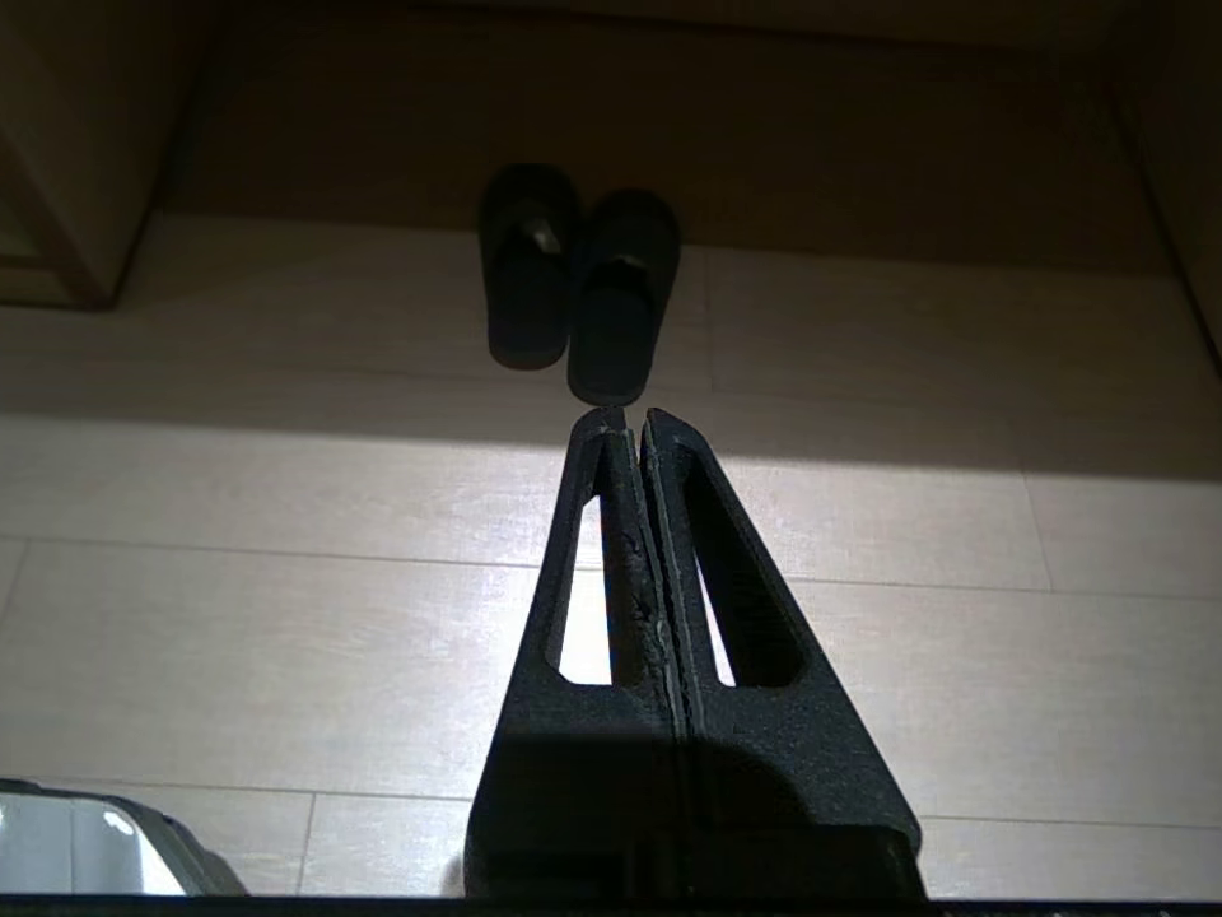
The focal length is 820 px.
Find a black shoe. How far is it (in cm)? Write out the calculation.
Location: (527, 208)
Opposite edges: (482, 262), (571, 270)
Size in pixels = √((571 - 482)² + (270 - 262)²) = 89 px
True size ≈ 9.5 cm
Distance = focal length × true size / size in pixels = 820 × 9.5 / 89 = 87.5 cm
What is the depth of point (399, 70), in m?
1.007
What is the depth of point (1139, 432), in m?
0.828
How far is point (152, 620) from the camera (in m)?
0.694
